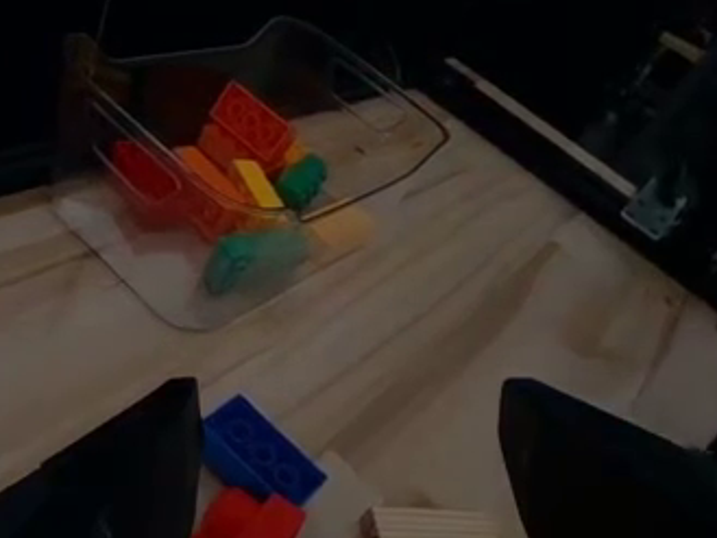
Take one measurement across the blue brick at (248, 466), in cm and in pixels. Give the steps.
Real size ≈ 3.6 cm
Opposite edges: (232, 484), (280, 434)
Apparent size = √((280 - 232)² + (484 - 434)²) = 69 px
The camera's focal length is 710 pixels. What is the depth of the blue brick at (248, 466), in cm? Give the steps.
Depth = focal length · real size / apparent size = 710 · 3.6 / 69 = 37.0 cm
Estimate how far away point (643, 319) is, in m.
0.688
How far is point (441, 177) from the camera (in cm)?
73.5
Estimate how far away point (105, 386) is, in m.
0.377
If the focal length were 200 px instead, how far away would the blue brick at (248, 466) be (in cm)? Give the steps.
Depth = focal length · real size / apparent size = 200 · 3.6 / 69 = 10.4 cm
